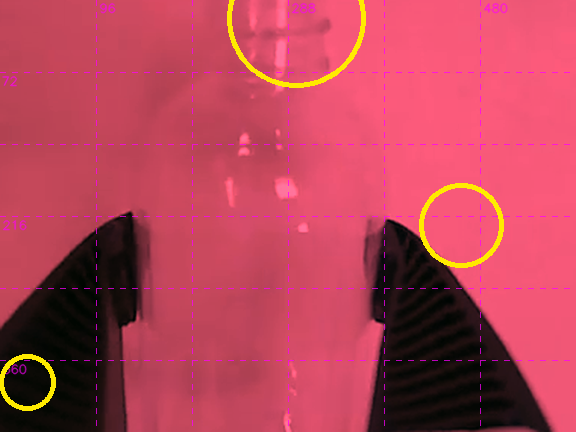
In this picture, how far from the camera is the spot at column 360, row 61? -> 0.142 metres.
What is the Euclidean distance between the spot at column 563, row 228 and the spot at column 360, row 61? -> 0.067 metres.
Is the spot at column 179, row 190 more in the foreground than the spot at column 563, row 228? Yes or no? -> Yes.
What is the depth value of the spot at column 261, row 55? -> 0.137 metres.
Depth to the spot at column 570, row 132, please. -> 0.155 metres.
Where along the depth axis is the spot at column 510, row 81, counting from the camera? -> 0.147 metres.
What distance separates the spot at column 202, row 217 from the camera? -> 0.141 metres.
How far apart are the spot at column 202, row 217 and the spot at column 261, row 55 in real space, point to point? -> 0.035 metres.
